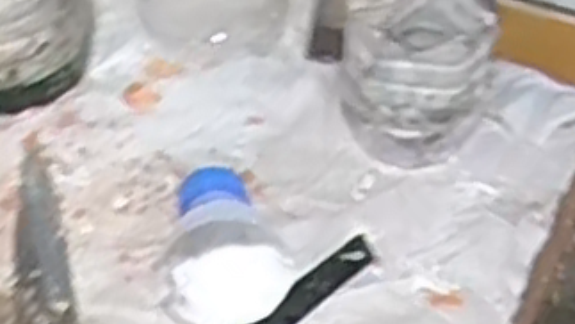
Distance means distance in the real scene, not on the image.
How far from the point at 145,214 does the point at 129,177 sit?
0.03 meters

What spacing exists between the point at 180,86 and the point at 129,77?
27mm

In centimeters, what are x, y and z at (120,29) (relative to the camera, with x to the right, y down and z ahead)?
(-9.0, -7.1, 61.5)

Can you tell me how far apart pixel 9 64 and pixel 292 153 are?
141 millimetres

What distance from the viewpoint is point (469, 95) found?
0.53m

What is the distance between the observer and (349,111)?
1.873 ft

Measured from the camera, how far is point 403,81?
1.670 ft

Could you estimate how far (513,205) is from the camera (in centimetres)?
53.5

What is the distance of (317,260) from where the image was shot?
517mm

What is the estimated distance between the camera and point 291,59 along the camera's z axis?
603mm

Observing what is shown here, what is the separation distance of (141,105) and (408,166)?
13.9 centimetres

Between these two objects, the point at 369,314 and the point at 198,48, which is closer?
the point at 369,314

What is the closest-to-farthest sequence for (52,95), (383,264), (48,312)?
(48,312) → (383,264) → (52,95)

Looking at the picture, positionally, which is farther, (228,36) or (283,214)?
(228,36)

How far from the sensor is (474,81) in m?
0.53

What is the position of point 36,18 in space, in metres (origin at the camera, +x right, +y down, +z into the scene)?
(-0.118, -0.068, 0.543)

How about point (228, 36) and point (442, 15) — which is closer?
point (442, 15)

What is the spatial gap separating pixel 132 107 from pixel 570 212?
0.23m

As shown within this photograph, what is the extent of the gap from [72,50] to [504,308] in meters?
0.25

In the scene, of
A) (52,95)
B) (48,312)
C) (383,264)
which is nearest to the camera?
(48,312)

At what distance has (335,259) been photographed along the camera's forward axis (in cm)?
50.6

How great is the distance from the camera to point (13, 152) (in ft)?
1.81

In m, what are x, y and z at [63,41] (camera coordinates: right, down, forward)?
(-0.110, -0.059, 0.565)
